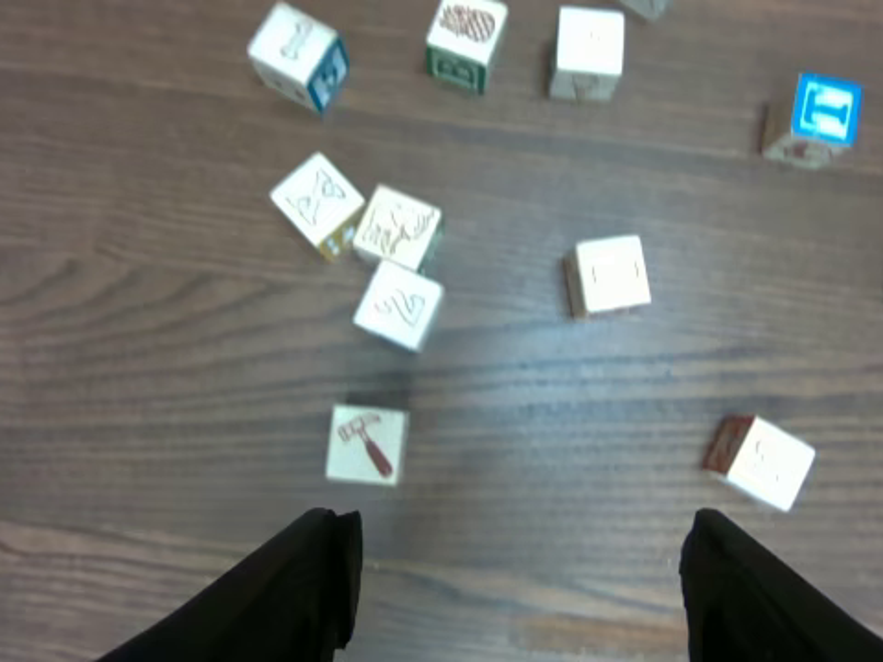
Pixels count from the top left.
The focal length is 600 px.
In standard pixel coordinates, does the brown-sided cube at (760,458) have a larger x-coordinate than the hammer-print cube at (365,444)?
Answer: Yes
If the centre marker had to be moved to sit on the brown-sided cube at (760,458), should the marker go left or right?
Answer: Right
